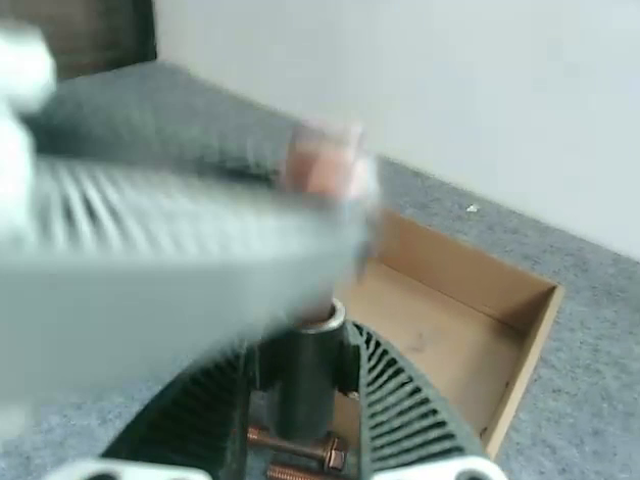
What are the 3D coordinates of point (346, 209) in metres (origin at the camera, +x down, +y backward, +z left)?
(-0.007, -0.100, -0.006)

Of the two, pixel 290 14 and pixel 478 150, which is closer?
pixel 478 150

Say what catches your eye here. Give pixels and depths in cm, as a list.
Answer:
- upright black sleeve (296,389): 11.3 cm

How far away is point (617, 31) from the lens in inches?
14.10

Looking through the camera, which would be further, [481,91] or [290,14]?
[290,14]

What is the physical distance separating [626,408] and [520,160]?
247 millimetres

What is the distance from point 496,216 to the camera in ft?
1.519

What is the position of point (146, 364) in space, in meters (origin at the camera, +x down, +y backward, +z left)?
(0.018, -0.068, 0.025)

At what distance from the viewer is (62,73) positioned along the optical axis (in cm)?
65.6

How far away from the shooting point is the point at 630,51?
35.8cm

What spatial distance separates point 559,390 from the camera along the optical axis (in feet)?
0.971

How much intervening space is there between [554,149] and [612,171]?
52 mm

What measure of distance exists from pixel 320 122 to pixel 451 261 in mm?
303

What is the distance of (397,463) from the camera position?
0.254 ft

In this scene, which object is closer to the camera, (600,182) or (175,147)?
(175,147)

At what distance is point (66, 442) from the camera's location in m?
0.244

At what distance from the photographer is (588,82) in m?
0.387

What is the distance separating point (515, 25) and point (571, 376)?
0.296m
